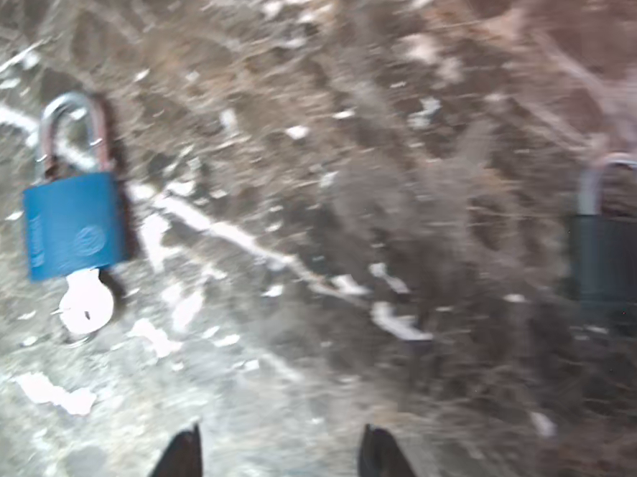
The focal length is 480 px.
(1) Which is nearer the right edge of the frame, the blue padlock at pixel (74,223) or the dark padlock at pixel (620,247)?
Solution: The dark padlock
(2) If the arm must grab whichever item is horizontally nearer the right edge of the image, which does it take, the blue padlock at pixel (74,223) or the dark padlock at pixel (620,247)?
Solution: The dark padlock
